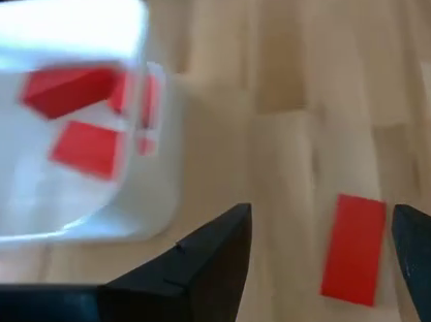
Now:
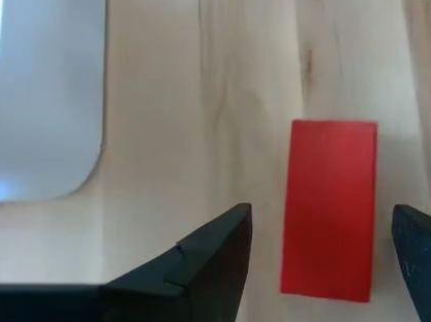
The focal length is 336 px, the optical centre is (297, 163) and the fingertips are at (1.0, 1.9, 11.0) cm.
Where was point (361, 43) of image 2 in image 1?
[347, 153]
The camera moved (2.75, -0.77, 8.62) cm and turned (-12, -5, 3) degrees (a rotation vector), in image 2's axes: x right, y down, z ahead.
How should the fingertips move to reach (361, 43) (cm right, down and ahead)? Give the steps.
In image 1: (347, 153)
Lens distortion: small
Without the rotation = (347, 153) rotated by (12, 5, -3) degrees = (377, 77)
Shift in y = 77 - 43 = 34 px
Pixels from centre = 77 - 163 = -86 px
Depth = (focal length * move down - pixels from centre * move ahead) / shift = (336 * (-0.77) - (-86) * 8.62) / 34 = (-258.72 - (-741.32)) / 34 = 482.6 / 34 = 14.2 cm
Right of the camera = (x - centre x) * depth / focal length = (361 - 297) * 14.2 / 336 = 2.7 cm
Down from the camera = (y - centre y) * depth / focal length = (43 - 163) * 14.2 / 336 = -5.1 cm
From the fingertips = (right, down, depth) - fingertips = (2.7, -5.1, 14.2) - (1.0, 1.9, 11.0) = (1.7, -7.0, 3.2) cm
Between the fingers? no
